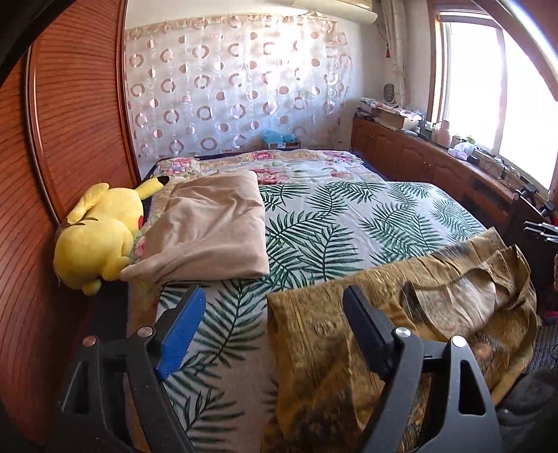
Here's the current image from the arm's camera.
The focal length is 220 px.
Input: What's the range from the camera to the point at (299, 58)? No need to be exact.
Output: The camera is 149 centimetres from the point at (299, 58).
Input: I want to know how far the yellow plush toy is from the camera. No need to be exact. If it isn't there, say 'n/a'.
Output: Roughly 40 centimetres from the viewpoint.
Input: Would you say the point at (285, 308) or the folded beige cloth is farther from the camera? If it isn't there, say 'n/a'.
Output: Probably the folded beige cloth.
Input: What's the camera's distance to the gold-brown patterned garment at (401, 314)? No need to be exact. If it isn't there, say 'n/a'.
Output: 17 centimetres.
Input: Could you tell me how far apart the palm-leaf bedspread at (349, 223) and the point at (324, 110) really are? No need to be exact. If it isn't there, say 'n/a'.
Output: Best guess: 198 centimetres.
